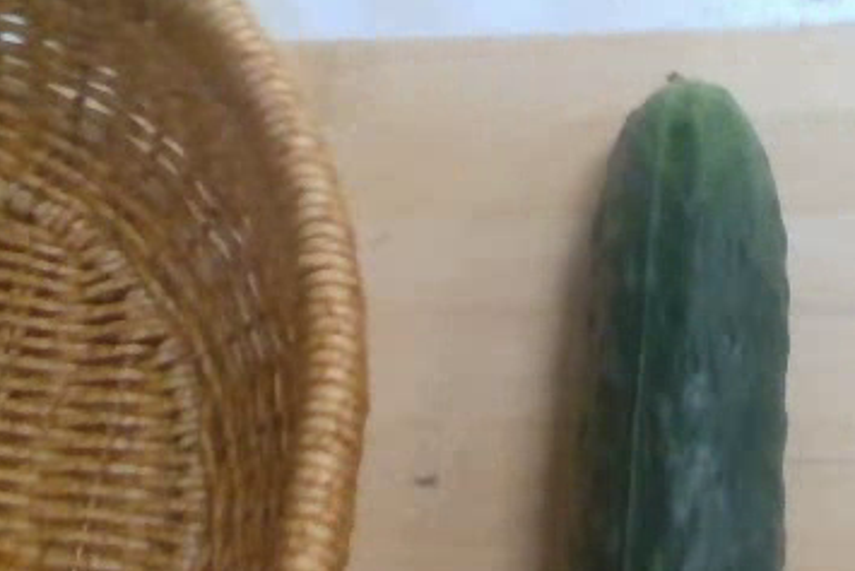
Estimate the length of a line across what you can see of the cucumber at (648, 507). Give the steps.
Actual span ≈ 3.8 cm
Edges: (571, 504), (780, 513)
Apparent span = sqrt((780 - 571)^2 + (513 - 504)^2) = 209 px
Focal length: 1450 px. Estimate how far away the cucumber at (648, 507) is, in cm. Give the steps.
Distance from the camera = focal length * actual span / apparent span = 1450 * 3.8 / 209 = 26.4 cm
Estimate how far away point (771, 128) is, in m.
0.316
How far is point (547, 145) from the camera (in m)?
0.320
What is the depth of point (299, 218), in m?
0.233
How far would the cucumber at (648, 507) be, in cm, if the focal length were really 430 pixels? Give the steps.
Distance from the camera = focal length * actual span / apparent span = 430 * 3.8 / 209 = 7.8 cm
